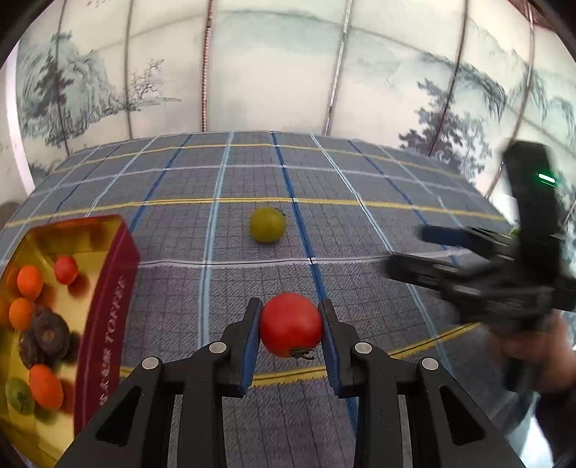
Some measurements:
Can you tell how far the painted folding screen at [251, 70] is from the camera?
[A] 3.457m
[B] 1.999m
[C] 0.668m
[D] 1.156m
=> C
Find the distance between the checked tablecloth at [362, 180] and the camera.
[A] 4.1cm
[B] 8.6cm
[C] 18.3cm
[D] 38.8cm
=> D
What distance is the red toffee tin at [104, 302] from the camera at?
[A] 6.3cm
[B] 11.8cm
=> B
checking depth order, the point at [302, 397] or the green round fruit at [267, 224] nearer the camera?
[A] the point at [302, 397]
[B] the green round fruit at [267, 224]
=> A
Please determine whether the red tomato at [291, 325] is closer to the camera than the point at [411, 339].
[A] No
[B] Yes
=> B
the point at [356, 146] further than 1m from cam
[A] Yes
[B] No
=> B
